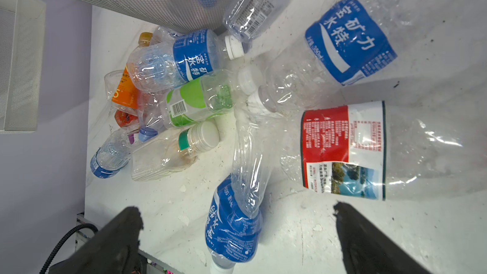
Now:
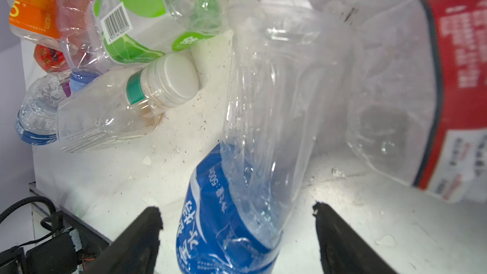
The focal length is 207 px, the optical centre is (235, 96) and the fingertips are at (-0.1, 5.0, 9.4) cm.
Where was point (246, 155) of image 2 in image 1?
[243, 177]
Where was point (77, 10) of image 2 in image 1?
[151, 94]
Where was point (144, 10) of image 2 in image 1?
[195, 104]
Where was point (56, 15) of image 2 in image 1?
[138, 96]
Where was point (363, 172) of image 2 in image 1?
[303, 189]
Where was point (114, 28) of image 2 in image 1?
[177, 110]
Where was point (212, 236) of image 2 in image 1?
[225, 219]
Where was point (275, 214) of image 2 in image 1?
[255, 204]
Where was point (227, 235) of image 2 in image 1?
[232, 216]
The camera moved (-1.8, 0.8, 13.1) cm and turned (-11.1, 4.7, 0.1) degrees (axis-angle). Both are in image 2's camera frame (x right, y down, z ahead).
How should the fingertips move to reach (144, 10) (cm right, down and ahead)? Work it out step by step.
In image 1: (195, 104)
Lens distortion: small, but non-square pixels can throw off triangulation
Depth ≈ 12.9 cm
Right of the camera ≈ -5.7 cm
Down from the camera ≈ -5.0 cm
From the fingertips = (right, down, depth) - fingertips = (-5.7, -5.0, 12.9) - (-0.1, 5.0, 9.4) = (-5.6, -10.0, 3.5) cm
Would the fingertips close on that exact spot? no
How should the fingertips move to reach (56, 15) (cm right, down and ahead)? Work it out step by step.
In image 1: (138, 96)
Lens distortion: small
Corrected for the turn = (138, 96) rotated by (11.1, -4.7, -0.1) degrees = (114, 55)
Shift in x = 114 - 56 = 58 px
Pixels from centre = 114 - 235 = -121 px
Depth = (focal length · move right - pixels from centre · move ahead) / shift = (207 · (-1.8) - (-121) · 13.1) / 58 = (-372.6 - (-1585.1)) / 58 = 1212.5 / 58 = 20.9 cm
Right of the camera ≈ -18.1 cm
Down from the camera ≈ -7.8 cm
From the fingertips = (right, down, depth) - fingertips = (-18.1, -7.8, 20.9) - (-0.1, 5.0, 9.4) = (-18.0, -12.8, 11.5) cm
Would the fingertips close on that exact spot? no
